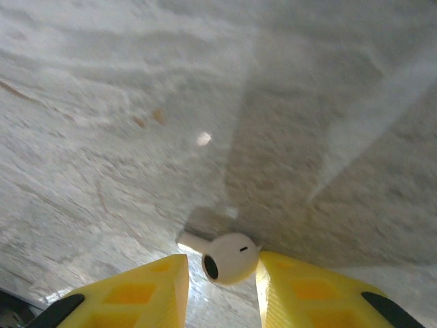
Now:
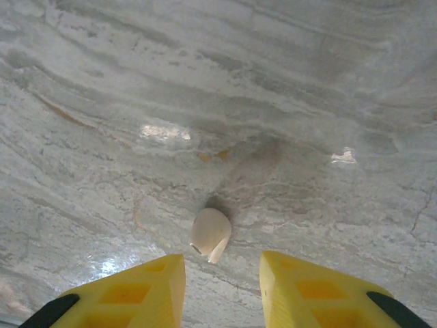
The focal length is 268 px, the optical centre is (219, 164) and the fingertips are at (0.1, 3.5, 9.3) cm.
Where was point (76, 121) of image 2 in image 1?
[22, 95]
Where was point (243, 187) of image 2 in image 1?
[190, 156]
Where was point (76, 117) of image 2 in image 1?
[21, 91]
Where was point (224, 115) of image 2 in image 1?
[143, 61]
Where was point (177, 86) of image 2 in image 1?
[89, 33]
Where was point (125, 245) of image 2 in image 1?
[102, 234]
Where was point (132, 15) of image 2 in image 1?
out of view
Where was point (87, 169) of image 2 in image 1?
[48, 149]
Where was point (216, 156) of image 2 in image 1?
[151, 118]
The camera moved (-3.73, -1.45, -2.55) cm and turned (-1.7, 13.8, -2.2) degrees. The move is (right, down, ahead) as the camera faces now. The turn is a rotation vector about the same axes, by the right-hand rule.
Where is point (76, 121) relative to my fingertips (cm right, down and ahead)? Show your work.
Match in image 1: (22, 95)
Lens distortion: small
With the camera's turn undone = (22, 95) rotated by (1.7, -13.8, 2.2) degrees = (-101, 56)
Shift in x = -101 - 76 = -177 px
Pixels from centre = -101 - 219 = -320 px
Depth = (focal length · move right - pixels from centre · move ahead) / shift = (268 · (-3.73) - (-320) · (-2.55)) / (-177) = (-999.64 - 816) / (-177) = -1815.64 / (-177) = 10.3 cm
Right of the camera = (x - centre x) · depth / focal length = (76 - 219) · 10.3 / 268 = -5.5 cm
Down from the camera = (y - centre y) · depth / focal length = (121 - 164) · 10.3 / 268 = -1.7 cm
Offset = (right, down, depth) - fingertips = (-5.5, -1.7, 10.3) - (0.1, 3.5, 9.3) = (-5.6, -5.2, 1.0) cm
Is that point where the fingertips would close? no
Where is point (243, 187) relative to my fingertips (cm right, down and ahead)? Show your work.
Match in image 1: (190, 156)
Lens distortion: small
With the camera's turn undone = (190, 156) rotated by (1.7, -13.8, 2.2) degrees = (122, 145)
Shift in x = 122 - 243 = -121 px
Pixels from centre = 122 - 219 = -97 px
Depth = (focal length · move right - pixels from centre · move ahead) / shift = (268 · (-3.73) - (-97) · (-2.55)) / (-121) = (-999.64 - 247.35) / (-121) = -1246.99 / (-121) = 10.3 cm
Right of the camera = (x - centre x) · depth / focal length = (243 - 219) · 10.3 / 268 = 0.9 cm
Down from the camera = (y - centre y) · depth / focal length = (187 - 164) · 10.3 / 268 = 0.9 cm
Offset = (right, down, depth) - fingertips = (0.9, 0.9, 10.3) - (0.1, 3.5, 9.3) = (0.8, -2.6, 1.0) cm
Is that point where the fingertips would close? no
